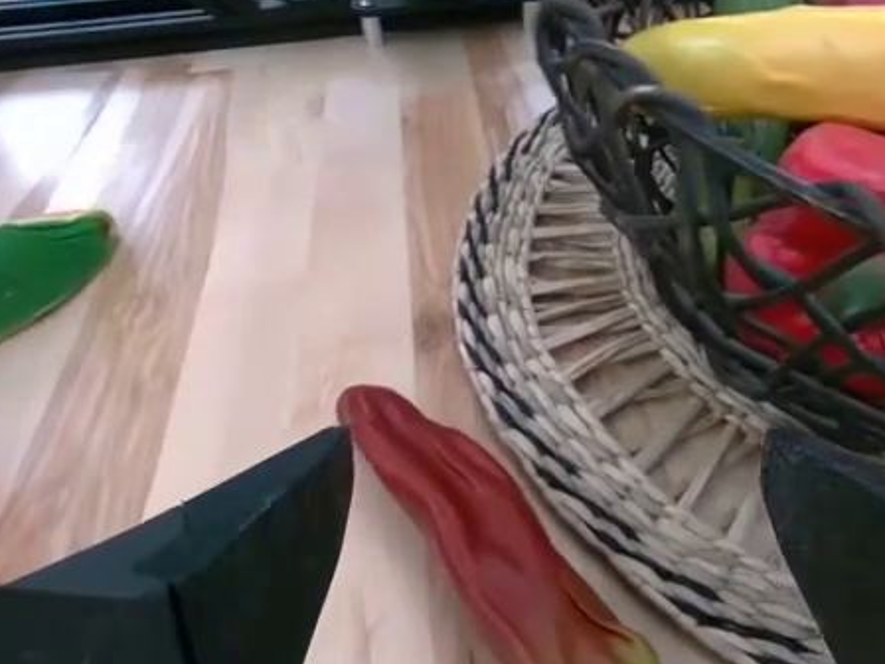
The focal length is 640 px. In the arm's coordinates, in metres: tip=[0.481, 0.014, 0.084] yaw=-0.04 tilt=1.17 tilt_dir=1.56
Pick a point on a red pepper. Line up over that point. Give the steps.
Red pepper: pixel (492, 550)
Going straight down, the gripper lands at: (557, 609)
Gap right in the picture ≈ -0.016 m
Gap up in the picture ≈ 0.014 m
Picture right, in the arm's axes = (cos(yaw), sin(yaw)) = (cos(-0.04), sin(-0.04)) = (0.999, -0.040)
Picture up, in the arm's axes = (-sin(yaw), cos(yaw)) = (0.040, 0.999)
Move = gap right · picture right + gap up · picture up = -0.016 · (0.999, -0.040) + 0.014 · (0.040, 0.999) = (-0.015, 0.015) m
Goal = tip + move = (0.481, 0.014) + (-0.015, 0.015) = (0.466, 0.029) m
Length of the move = √((-0.015)² + 0.015²) = 0.021 m
Lined up to begin with (within 0.02 m)? 0.021 ≥ 0.02, so no
